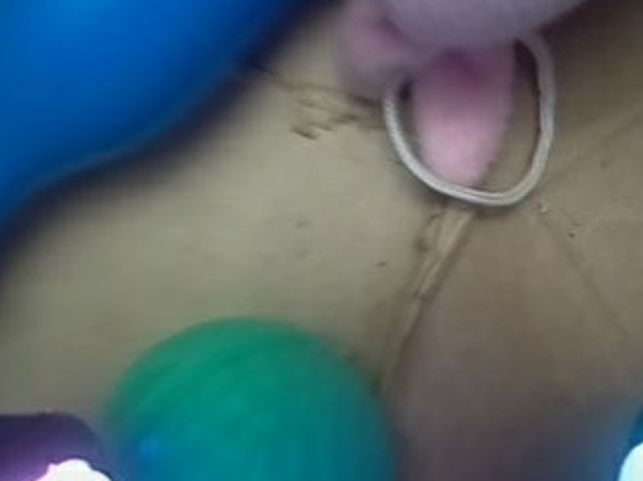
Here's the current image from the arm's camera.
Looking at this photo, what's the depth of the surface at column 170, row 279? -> around 14.5 centimeters
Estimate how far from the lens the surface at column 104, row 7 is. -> around 11.0 centimeters
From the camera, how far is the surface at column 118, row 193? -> around 14.6 centimeters
